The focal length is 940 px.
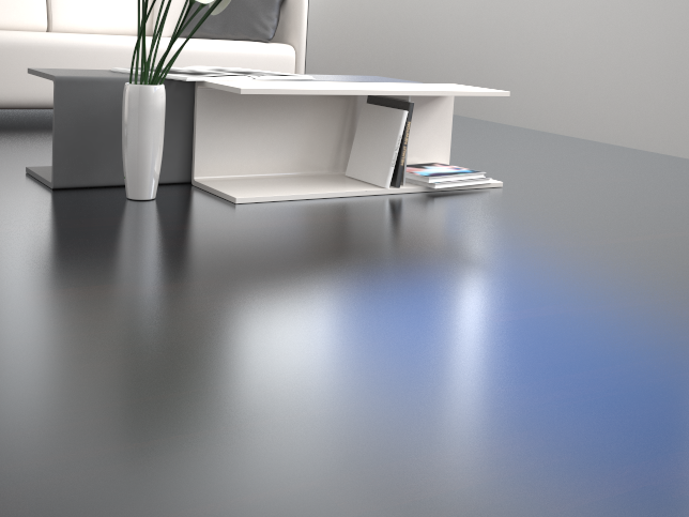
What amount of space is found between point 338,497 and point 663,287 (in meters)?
1.15

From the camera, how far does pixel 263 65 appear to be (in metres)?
4.53

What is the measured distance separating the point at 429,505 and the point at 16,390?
0.58 m

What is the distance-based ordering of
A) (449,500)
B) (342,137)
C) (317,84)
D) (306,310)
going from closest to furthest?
(449,500), (306,310), (317,84), (342,137)

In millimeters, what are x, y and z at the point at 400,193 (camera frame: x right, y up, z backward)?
(171, 199, -2861)

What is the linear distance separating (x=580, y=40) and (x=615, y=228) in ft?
7.60

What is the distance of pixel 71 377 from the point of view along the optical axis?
52.8 inches

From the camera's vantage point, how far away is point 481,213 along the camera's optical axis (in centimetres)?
263

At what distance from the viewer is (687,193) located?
318 centimetres

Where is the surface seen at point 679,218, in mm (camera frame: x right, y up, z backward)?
(973, 114, -2718)

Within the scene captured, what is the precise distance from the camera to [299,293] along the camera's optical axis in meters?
1.78

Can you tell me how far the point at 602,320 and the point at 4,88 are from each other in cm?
300

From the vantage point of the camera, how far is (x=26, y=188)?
2.61m

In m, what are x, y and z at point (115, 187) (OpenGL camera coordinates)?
(-0.65, 0.20, -2.70)

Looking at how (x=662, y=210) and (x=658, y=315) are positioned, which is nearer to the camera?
(x=658, y=315)

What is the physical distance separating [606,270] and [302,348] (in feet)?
2.87

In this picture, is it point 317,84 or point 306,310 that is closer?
point 306,310

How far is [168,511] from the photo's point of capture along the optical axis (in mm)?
1015

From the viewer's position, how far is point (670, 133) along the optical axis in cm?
416

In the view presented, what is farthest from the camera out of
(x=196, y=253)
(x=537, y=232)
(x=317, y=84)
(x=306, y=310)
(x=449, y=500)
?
(x=317, y=84)

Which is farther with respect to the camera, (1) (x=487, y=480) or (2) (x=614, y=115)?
(2) (x=614, y=115)

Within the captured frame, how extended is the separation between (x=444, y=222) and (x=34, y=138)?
1.83m

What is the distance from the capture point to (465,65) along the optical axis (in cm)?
538
